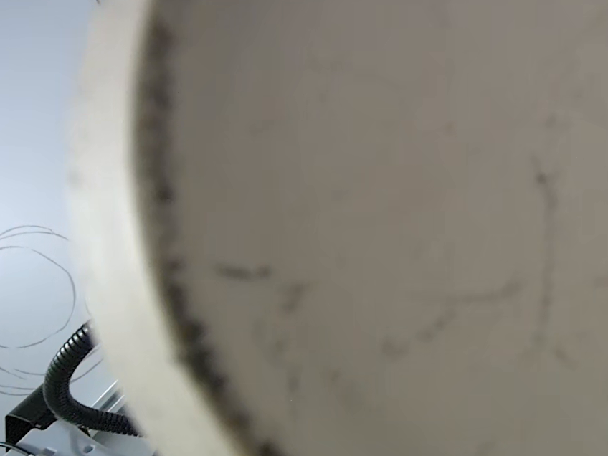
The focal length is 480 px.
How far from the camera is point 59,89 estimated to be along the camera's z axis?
0.738m

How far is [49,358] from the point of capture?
741 mm

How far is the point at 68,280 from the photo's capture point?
29.13 inches

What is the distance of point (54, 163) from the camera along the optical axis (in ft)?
2.420

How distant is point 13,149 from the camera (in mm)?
736
